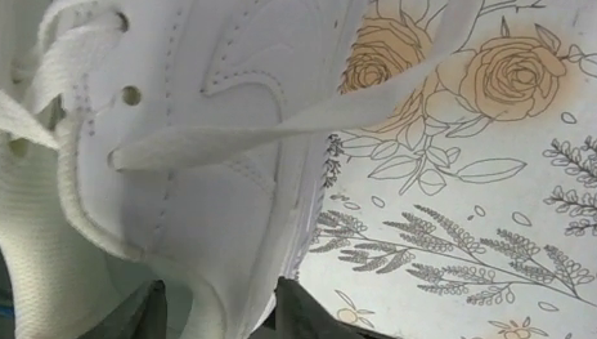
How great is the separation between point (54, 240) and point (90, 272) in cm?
1.4

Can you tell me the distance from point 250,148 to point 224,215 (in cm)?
1.8

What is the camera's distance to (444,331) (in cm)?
22.8

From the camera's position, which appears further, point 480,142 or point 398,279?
point 398,279

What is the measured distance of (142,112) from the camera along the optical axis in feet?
0.35

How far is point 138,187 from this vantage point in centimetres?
11.1

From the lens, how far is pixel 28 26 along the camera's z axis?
0.10 metres

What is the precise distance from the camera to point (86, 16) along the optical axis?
0.10 m

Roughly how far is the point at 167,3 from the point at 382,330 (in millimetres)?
176

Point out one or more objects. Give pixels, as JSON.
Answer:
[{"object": "loose lace", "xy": [273, 133]}]

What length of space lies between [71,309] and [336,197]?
115 mm

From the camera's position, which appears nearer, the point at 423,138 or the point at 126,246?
the point at 126,246

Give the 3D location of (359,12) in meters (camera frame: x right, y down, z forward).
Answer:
(0.015, -0.039, 0.146)

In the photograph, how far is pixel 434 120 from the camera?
7.60 inches

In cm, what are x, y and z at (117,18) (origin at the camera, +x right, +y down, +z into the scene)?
(-3.3, -2.7, 10.0)

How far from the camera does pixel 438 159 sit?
0.649 ft

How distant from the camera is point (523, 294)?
210 millimetres

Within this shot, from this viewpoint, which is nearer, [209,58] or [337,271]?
[209,58]
